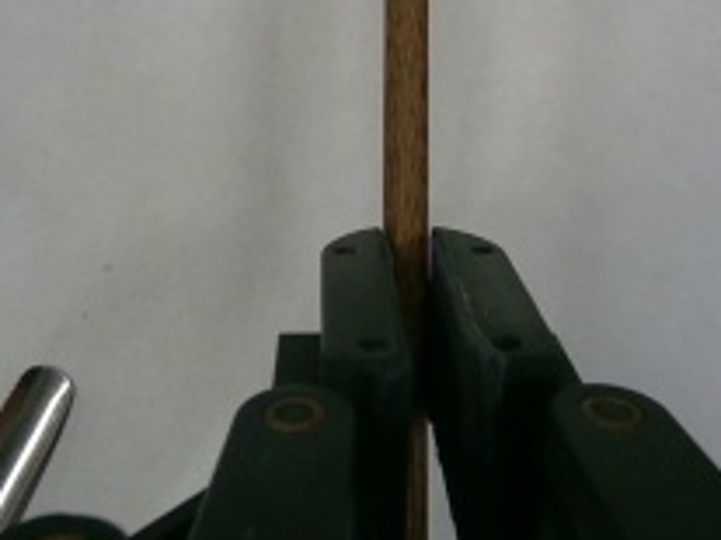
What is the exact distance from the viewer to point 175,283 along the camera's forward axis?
0.442 ft

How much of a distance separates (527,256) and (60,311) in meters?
0.085

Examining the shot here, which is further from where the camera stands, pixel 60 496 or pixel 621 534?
pixel 60 496

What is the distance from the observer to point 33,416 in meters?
0.132

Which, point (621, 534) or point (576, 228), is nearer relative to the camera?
point (621, 534)

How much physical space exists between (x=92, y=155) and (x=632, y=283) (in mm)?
101

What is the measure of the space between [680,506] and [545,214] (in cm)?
9.5

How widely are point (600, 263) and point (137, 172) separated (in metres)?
0.086

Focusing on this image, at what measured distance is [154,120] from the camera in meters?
0.134

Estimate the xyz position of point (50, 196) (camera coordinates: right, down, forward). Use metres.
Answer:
(-0.055, -0.013, 0.132)

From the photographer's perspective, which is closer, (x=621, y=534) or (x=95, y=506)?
(x=621, y=534)

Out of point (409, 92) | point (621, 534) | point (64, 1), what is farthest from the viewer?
point (64, 1)

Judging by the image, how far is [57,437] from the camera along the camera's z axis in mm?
134

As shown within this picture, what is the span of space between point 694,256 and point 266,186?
0.081m

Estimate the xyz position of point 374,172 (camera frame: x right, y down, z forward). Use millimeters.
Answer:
(2, -18, 137)

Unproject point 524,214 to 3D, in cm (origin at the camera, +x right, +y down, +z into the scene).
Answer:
(3.0, -1.0, 13.9)

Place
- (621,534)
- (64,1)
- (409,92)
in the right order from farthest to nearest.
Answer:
1. (64,1)
2. (409,92)
3. (621,534)

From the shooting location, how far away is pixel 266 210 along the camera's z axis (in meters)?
0.136

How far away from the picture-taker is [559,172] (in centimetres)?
14.0

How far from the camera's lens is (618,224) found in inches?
5.55

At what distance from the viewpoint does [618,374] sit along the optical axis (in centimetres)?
14.2

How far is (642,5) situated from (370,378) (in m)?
0.107

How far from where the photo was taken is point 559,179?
14.0cm
